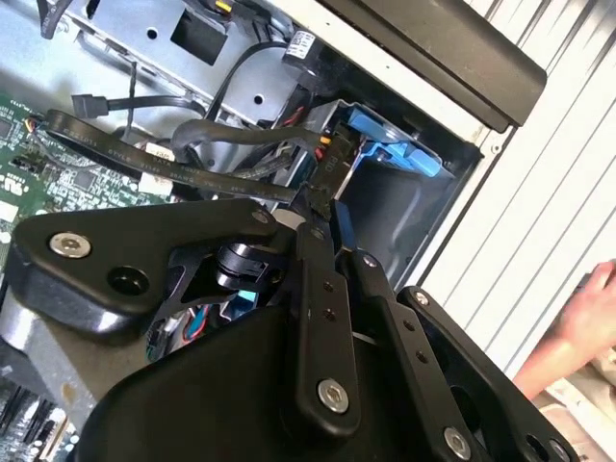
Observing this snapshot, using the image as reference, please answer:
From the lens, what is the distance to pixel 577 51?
0.343 meters

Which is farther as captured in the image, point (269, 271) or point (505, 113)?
point (505, 113)

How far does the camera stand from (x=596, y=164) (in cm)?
37.7

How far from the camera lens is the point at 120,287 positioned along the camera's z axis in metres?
0.070

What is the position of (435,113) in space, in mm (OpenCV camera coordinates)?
(53, -48, 156)

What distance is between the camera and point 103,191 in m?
0.276

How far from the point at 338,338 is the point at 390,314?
0.070ft

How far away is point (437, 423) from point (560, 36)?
1.302 ft

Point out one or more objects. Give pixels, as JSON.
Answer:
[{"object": "flat black disk wire", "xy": [182, 172]}, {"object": "blue carrier", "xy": [390, 144]}]

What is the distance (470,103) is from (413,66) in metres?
0.030

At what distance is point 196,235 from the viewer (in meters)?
0.090

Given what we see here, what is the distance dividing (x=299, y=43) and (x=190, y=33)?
6.5 centimetres

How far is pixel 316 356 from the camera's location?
0.071m

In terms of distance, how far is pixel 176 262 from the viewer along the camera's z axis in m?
0.087

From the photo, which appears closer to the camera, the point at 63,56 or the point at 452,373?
the point at 452,373

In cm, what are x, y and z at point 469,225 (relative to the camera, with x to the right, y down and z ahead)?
(15.7, -0.4, 36.6)

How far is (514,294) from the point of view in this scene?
15.69 inches

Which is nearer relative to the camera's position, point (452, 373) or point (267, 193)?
point (452, 373)
